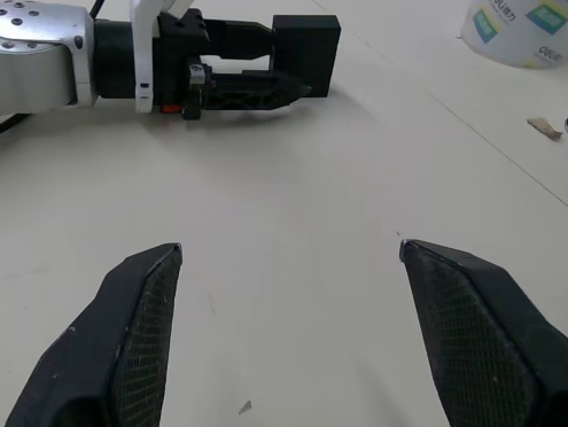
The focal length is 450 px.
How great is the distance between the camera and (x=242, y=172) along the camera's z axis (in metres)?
0.273

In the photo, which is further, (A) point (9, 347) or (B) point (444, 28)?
(B) point (444, 28)

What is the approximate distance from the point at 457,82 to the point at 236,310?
28.0 cm

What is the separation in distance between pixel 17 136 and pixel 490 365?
0.959 ft

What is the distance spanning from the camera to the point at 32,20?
0.807 feet

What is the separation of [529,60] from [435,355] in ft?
1.285

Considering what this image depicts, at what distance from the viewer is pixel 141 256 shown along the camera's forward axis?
0.283 ft

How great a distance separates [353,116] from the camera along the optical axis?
1.079 ft

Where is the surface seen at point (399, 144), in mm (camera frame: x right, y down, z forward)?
(78, -47, 315)

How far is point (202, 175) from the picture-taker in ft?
0.875

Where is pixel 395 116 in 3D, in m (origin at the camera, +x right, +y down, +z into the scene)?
(0.080, -0.070, 0.336)

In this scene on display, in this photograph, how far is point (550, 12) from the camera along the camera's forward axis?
1.220 ft

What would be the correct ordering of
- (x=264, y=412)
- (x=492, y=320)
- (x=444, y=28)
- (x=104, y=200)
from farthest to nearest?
1. (x=444, y=28)
2. (x=104, y=200)
3. (x=264, y=412)
4. (x=492, y=320)

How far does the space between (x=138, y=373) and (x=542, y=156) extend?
33.5 cm

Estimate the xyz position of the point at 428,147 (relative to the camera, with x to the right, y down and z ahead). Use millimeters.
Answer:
(98, -45, 317)

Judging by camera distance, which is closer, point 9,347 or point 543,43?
point 9,347

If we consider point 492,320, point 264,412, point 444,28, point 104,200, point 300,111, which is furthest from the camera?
point 444,28

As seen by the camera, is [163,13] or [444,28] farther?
[444,28]

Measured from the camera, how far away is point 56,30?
0.806ft

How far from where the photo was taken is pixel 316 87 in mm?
330

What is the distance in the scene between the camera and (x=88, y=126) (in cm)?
28.3

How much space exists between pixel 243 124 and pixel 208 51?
5.3 cm

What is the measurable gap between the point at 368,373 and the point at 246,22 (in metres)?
0.235
